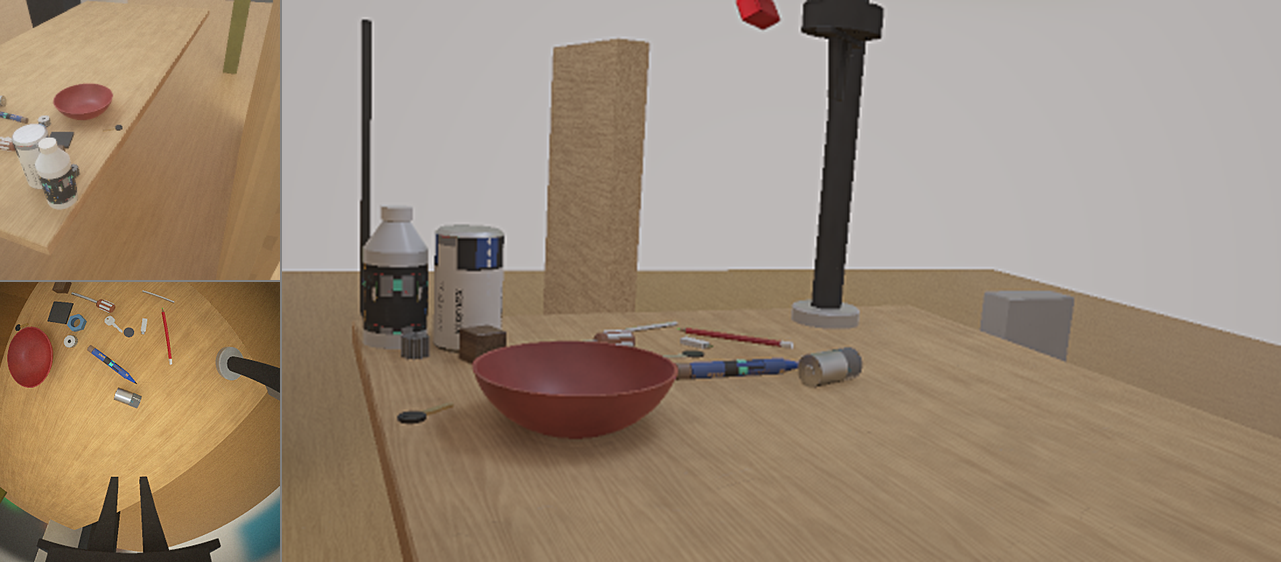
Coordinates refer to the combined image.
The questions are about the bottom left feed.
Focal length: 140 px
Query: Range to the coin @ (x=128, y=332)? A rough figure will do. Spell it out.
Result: twenty-eight centimetres
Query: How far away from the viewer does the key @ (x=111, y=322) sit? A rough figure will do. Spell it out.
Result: twenty-seven centimetres
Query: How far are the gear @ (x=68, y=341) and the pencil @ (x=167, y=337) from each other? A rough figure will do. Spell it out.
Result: twenty-three centimetres
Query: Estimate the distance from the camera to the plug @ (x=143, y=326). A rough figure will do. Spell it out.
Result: twenty-seven centimetres
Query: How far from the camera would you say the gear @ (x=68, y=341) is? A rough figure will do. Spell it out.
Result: twenty-seven centimetres
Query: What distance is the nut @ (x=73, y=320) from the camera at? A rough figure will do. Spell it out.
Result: twenty-five centimetres
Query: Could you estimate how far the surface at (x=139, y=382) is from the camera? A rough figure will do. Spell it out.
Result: thirty-four centimetres
